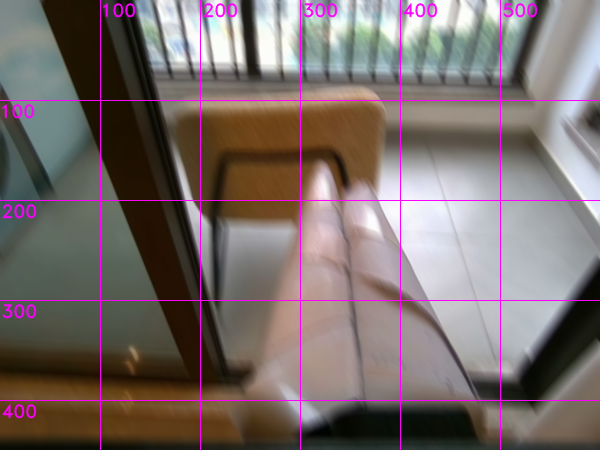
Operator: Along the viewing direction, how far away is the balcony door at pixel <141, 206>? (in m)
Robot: 0.80 m
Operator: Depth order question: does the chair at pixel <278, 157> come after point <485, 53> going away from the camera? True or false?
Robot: false
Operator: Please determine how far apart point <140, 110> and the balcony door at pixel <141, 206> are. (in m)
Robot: 0.20 m
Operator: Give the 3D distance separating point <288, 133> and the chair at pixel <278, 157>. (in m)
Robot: 0.08 m
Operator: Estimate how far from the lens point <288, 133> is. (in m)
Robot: 1.07 m
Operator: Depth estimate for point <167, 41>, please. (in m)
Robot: 2.29 m
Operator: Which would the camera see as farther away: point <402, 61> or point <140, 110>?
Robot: point <402, 61>
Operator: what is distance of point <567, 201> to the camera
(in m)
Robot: 1.95 m
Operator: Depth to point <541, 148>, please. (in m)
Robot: 2.16 m
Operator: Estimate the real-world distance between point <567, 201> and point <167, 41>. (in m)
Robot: 2.26 m
